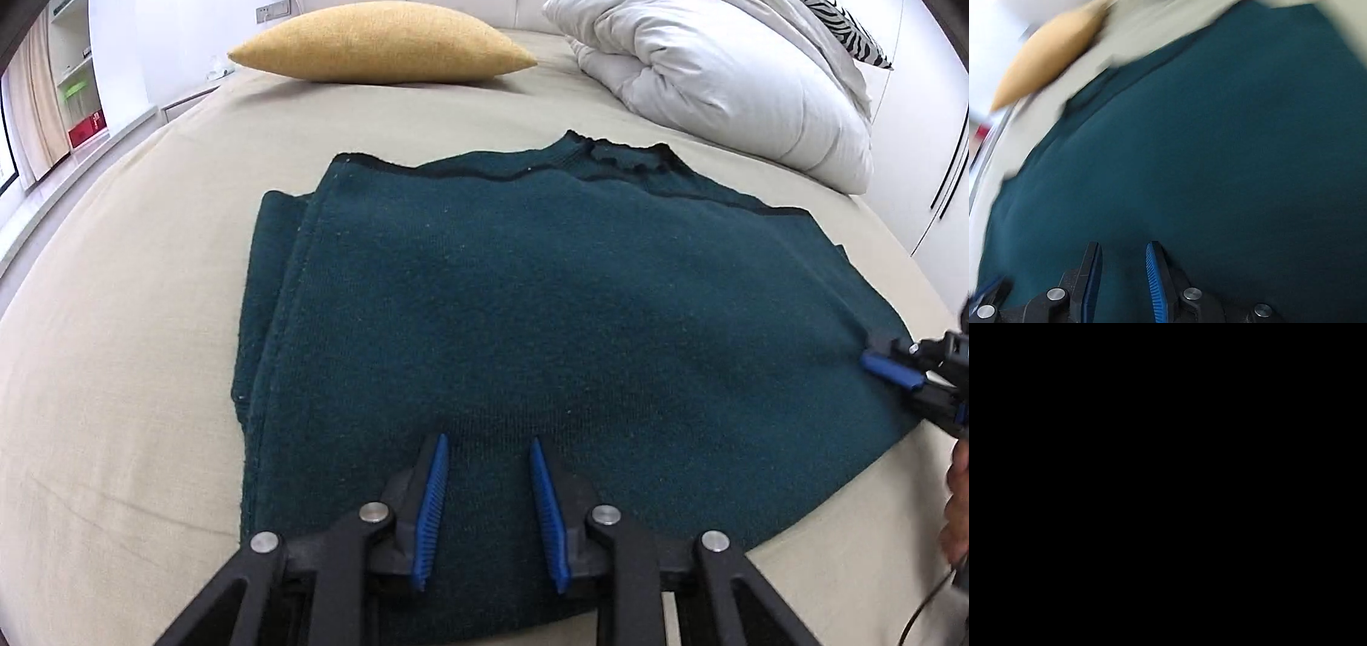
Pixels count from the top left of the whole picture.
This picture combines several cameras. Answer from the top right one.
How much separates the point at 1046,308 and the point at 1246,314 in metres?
0.072

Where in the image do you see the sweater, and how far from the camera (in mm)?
[1245, 155], 118 mm

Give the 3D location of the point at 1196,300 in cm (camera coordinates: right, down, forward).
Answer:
(1.2, 4.8, 7.2)

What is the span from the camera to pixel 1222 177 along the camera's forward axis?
12.0cm

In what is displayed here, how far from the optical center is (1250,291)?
8.8 cm

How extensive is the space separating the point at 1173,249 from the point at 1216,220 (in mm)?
28

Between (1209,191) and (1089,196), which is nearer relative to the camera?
(1209,191)

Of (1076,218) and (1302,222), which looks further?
(1076,218)

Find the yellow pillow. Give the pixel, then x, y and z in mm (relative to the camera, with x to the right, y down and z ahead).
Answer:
(1052, 56), at (-236, -237, 424)

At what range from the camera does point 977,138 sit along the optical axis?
203.4 cm

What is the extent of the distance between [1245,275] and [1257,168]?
0.051 m

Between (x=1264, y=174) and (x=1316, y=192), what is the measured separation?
0.093ft

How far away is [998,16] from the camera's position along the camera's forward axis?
1.258m

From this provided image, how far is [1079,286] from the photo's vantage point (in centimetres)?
7.6

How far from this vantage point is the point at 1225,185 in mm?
117

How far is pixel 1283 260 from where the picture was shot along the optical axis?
8.6 cm

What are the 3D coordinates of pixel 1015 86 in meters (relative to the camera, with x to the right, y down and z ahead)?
(-0.343, -0.191, 0.441)

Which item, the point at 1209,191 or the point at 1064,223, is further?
the point at 1064,223

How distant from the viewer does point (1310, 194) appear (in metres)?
0.090
